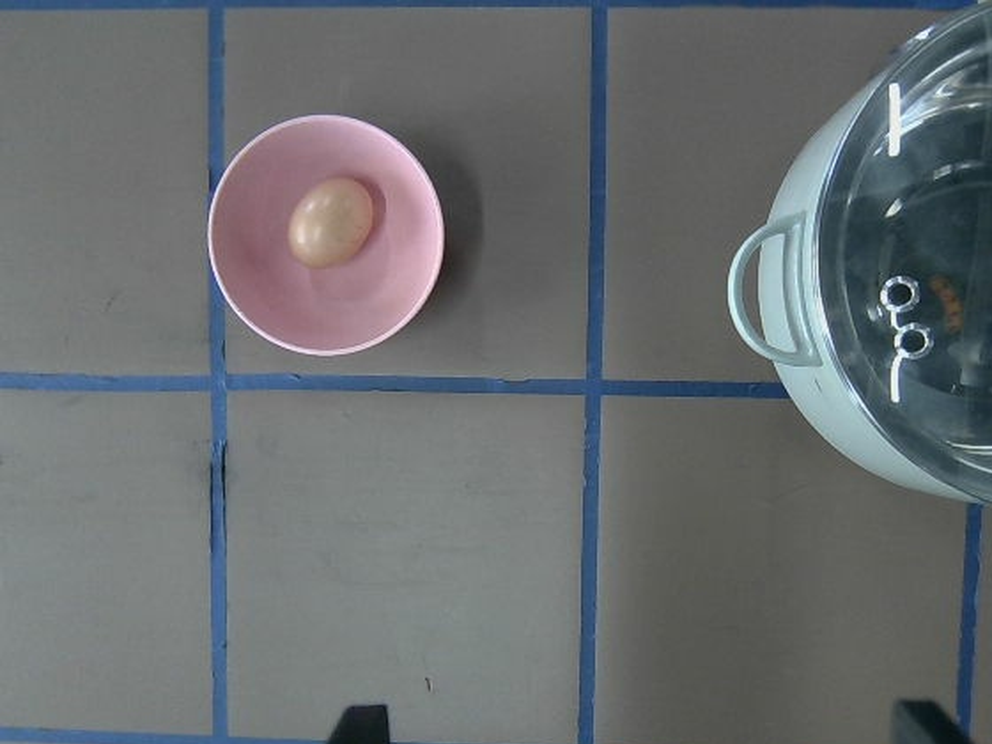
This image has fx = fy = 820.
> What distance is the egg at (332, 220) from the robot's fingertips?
My estimate: 0.412 m.
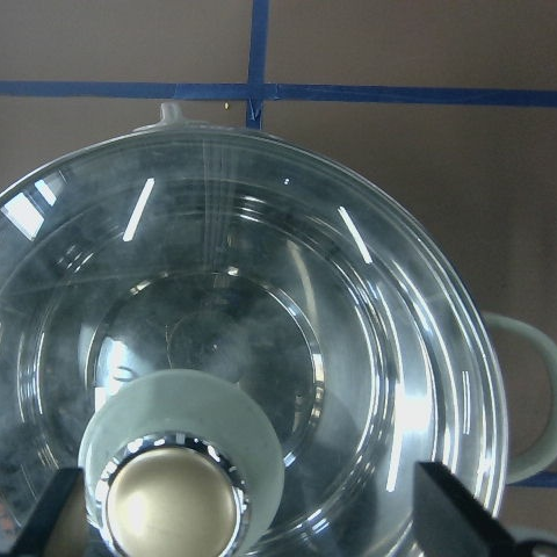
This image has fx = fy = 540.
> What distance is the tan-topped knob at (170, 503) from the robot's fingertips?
My estimate: 0.024 m.
